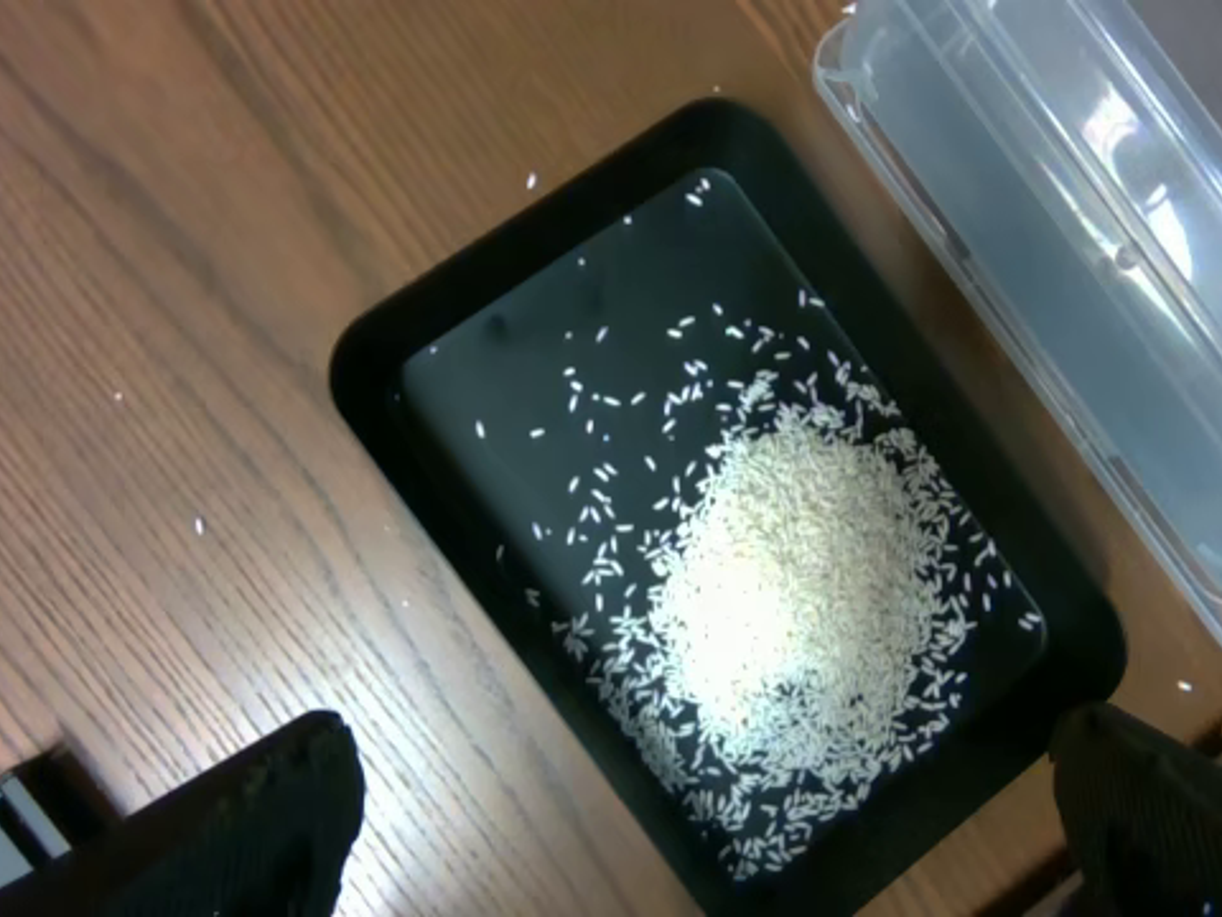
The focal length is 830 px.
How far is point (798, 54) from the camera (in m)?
0.35
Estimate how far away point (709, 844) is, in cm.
32.2
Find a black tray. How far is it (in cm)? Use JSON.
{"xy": [454, 355], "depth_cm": 32.1}
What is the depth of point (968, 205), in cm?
32.9
